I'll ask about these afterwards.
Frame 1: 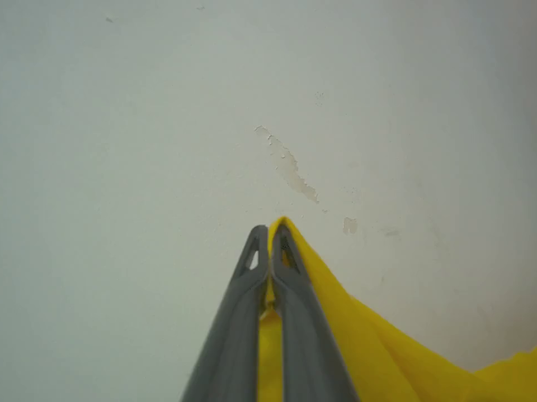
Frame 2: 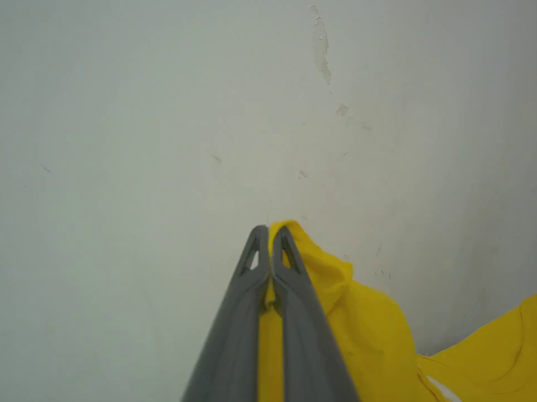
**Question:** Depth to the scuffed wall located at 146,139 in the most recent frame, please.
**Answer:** roughly 34.4 cm

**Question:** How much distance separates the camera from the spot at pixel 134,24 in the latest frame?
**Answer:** roughly 29.3 cm

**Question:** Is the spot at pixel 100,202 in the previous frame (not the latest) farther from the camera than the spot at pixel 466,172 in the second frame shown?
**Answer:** no

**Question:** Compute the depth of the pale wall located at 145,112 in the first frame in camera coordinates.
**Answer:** roughly 26.4 cm

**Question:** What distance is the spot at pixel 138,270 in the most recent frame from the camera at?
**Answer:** roughly 41.3 cm

